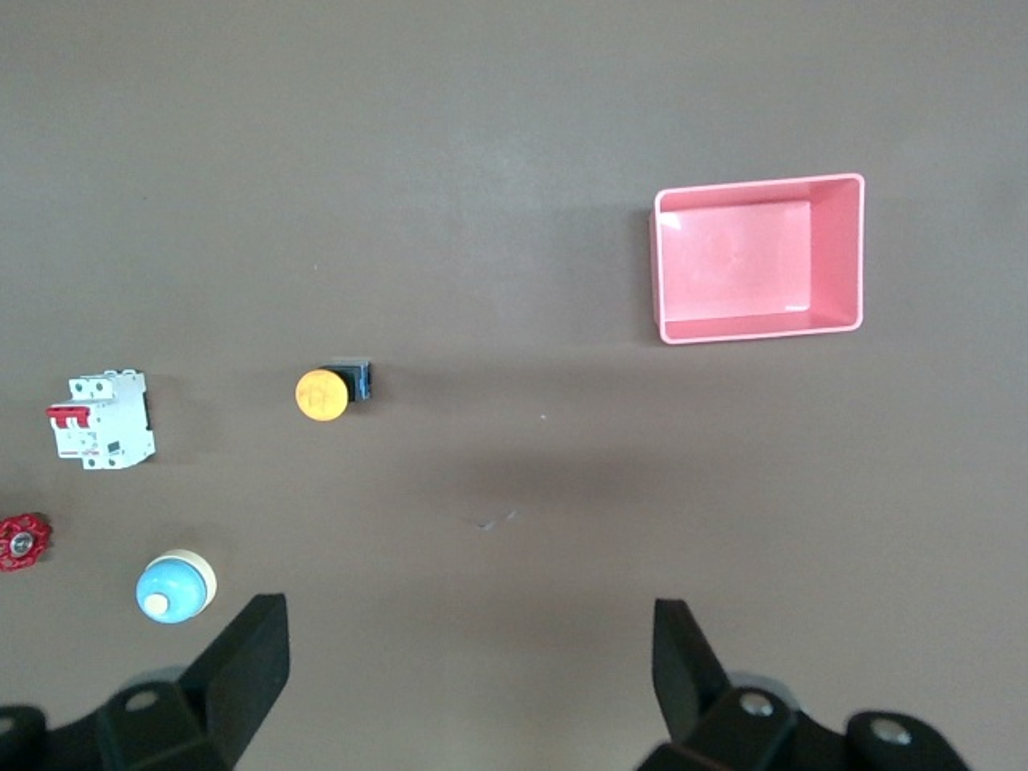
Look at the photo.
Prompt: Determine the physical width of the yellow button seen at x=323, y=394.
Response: The yellow button seen at x=323, y=394: about 3.9 cm.

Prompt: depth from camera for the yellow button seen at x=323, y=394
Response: That's 46.3 cm.

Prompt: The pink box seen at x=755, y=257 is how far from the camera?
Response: Looks like 50.3 cm.

